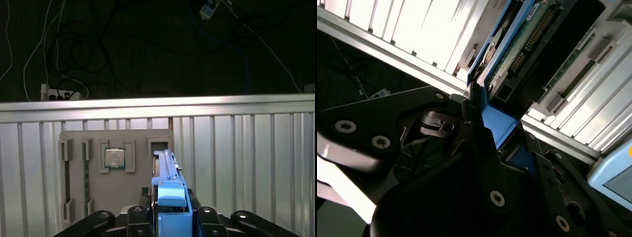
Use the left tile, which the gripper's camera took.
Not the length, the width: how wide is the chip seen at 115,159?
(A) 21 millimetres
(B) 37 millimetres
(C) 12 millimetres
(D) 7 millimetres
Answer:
B
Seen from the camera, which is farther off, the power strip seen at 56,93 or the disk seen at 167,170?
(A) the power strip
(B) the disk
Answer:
A
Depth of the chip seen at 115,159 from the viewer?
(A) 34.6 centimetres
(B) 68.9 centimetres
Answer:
A
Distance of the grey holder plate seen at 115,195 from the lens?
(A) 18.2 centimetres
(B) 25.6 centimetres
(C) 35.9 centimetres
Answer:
C
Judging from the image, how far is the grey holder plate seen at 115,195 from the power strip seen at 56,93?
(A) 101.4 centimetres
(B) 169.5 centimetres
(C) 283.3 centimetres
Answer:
A
